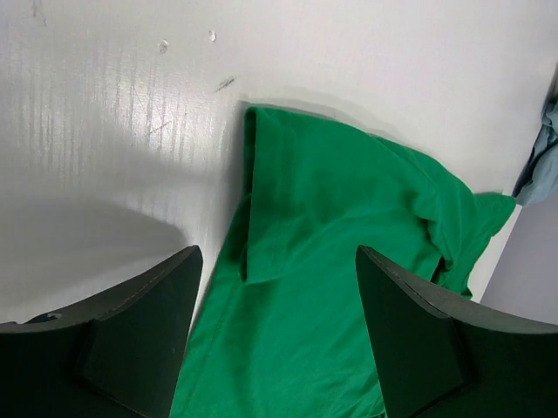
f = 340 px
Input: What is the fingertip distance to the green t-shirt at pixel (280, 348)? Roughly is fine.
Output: 0.11 m.
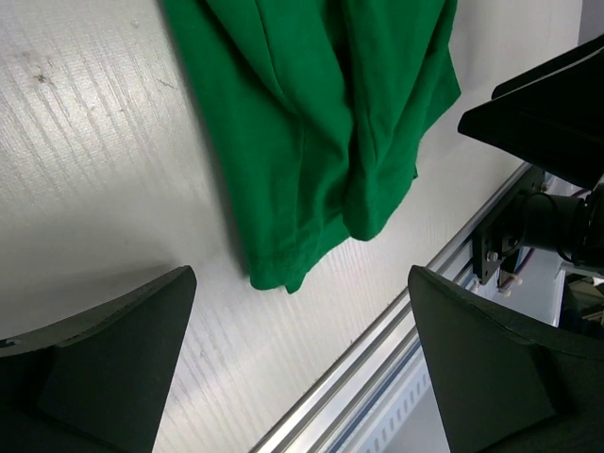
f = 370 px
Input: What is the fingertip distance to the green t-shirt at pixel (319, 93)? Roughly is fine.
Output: 0.07 m.
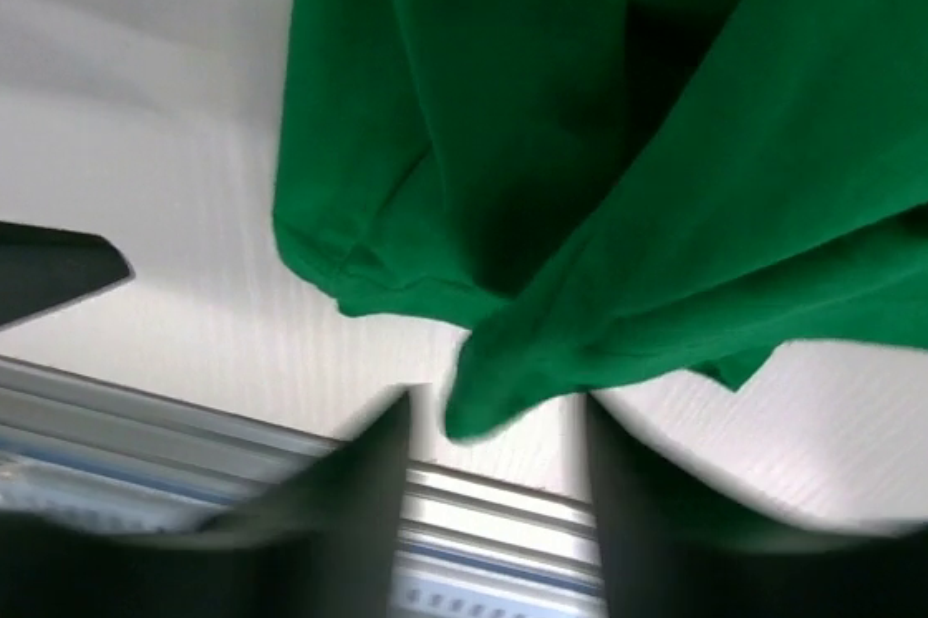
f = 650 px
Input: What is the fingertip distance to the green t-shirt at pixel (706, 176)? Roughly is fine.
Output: 0.07 m.
